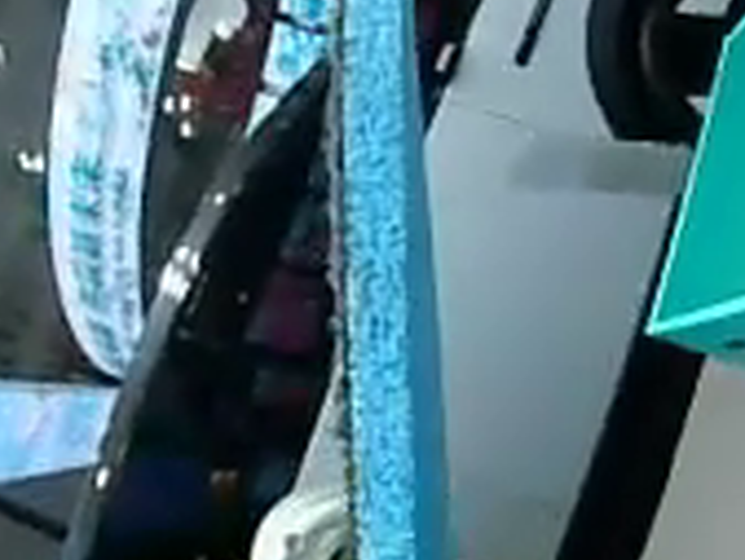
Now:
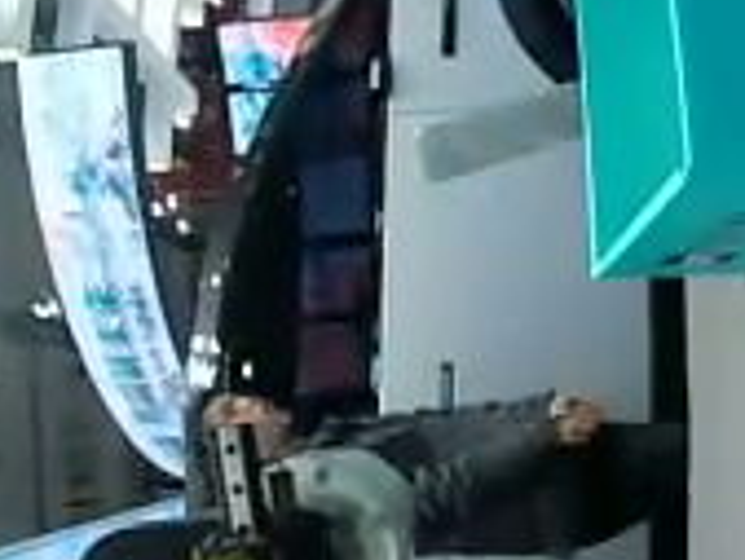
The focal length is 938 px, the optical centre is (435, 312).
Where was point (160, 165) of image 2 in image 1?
[188, 65]
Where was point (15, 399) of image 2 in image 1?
out of view
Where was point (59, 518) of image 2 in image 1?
out of view
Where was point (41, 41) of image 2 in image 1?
out of view
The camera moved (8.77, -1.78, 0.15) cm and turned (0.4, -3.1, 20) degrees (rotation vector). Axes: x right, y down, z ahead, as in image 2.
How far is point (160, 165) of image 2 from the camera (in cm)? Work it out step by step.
Match in image 1: (188, 65)
Lens distortion: too large to triangulate
Depth by eye ≈ 709.9 cm
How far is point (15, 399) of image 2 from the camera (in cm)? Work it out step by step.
Match in image 1: out of view, so can't triangulate
Depth by eye ≈ 693.5 cm
